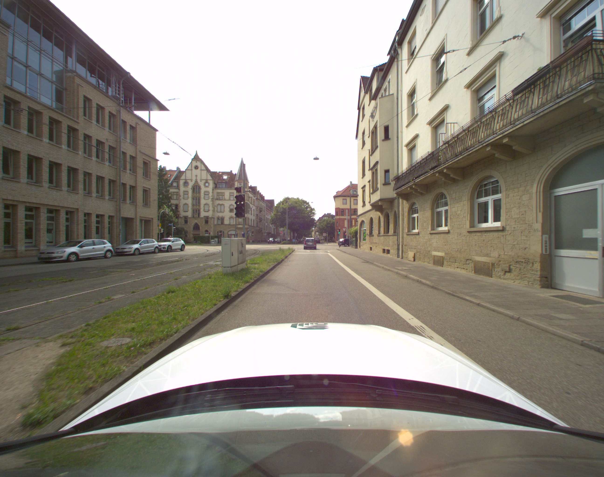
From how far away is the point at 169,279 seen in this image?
8.13m

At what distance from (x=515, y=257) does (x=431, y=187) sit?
603 cm

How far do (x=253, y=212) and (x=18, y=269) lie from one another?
64781mm

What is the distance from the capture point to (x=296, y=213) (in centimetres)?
6376

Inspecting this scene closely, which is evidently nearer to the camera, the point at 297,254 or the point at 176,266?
the point at 176,266

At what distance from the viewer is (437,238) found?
11621mm

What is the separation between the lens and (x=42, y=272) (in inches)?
374

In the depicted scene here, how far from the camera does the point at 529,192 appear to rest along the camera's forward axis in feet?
22.2

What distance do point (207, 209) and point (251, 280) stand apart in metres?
63.0

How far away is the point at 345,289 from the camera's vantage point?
6832mm

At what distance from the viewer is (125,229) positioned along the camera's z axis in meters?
25.0

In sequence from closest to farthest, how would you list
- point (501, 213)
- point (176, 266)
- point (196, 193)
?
point (501, 213), point (176, 266), point (196, 193)

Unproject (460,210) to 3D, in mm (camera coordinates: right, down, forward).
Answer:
(6761, -1134, 9888)

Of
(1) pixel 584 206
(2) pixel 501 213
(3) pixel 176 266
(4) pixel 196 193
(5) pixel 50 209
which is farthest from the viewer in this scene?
(4) pixel 196 193

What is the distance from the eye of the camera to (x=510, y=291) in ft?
20.5

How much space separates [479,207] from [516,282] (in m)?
3.40

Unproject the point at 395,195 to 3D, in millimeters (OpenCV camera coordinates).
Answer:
(6793, -3158, 17216)

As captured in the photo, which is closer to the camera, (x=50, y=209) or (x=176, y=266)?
(x=176, y=266)

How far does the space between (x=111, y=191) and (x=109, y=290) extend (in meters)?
22.1

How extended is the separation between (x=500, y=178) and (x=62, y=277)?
1591 cm

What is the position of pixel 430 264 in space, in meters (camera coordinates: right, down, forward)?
(6.73, 1.48, 12.29)

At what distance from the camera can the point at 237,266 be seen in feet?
31.3

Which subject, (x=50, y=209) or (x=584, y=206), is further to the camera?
(x=50, y=209)
